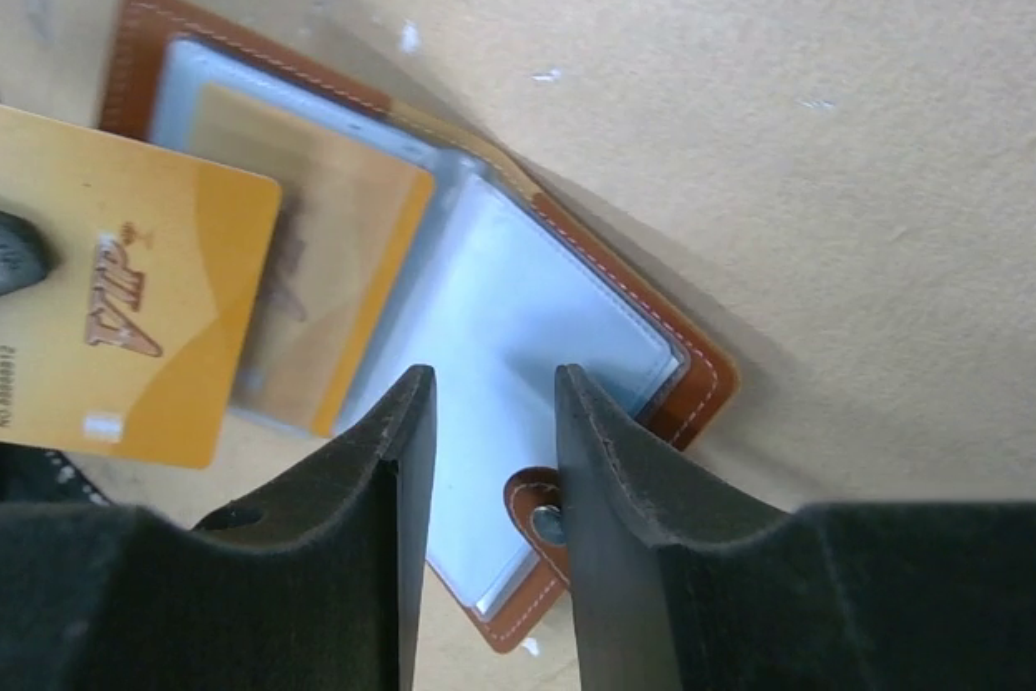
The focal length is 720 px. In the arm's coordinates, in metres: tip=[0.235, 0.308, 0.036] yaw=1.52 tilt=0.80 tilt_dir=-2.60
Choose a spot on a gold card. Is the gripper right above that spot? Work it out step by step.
Gold card: pixel (103, 354)
Where the gripper would land: (534, 353)
Offset right in the image ≈ -0.080 m
Offset up in the image ≈ 0.002 m
Image right, in the arm's axes = (cos(yaw), sin(yaw)) = (cos(1.52), sin(1.52)) = (0.051, 0.999)
Image up, in the arm's axes = (-sin(yaw), cos(yaw)) = (-0.999, 0.051)
Move = offset right · image right + offset up · image up = -0.080 · (0.051, 0.999) + 0.002 · (-0.999, 0.051) = (-0.006, -0.080) m
Goal = tip + move = (0.235, 0.308) + (-0.006, -0.080) = (0.229, 0.228) m
Length of the move = √((-0.006)² + (-0.080)²) = 0.080 m
Lined up (within 0.02 m)? 0.080 ≥ 0.02, so no
